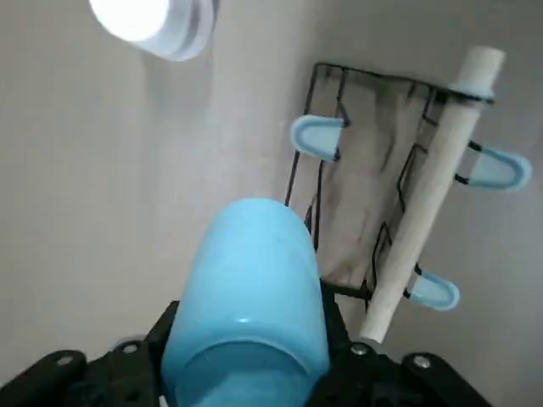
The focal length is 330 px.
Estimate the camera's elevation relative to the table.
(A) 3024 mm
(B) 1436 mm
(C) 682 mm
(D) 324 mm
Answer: (D)
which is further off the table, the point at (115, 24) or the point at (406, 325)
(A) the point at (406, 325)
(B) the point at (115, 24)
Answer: (B)
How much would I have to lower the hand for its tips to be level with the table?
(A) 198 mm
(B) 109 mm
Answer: (A)
